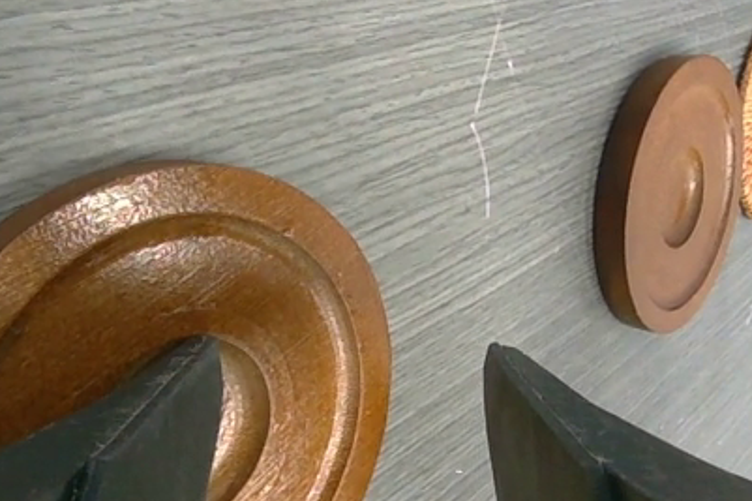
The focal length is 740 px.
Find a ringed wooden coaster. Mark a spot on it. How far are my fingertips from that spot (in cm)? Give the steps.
Where the fingertips would meet: pixel (347, 351), depth ≈ 14.9 cm
Ringed wooden coaster: pixel (668, 188), depth ≈ 28.3 cm
Forward = object depth − fingertip depth = 28.3 − 14.9 = 13.4 cm
Right of the fingertips ≈ 12.2 cm
Down from the fingertips ≈ -4.7 cm
Distance = √(forward² + right² + down²) = √(13.4² + 12.2² + (-4.7)²) = 18.7 cm
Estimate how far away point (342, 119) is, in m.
0.171
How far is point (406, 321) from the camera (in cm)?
19.9
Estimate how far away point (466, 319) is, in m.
0.218
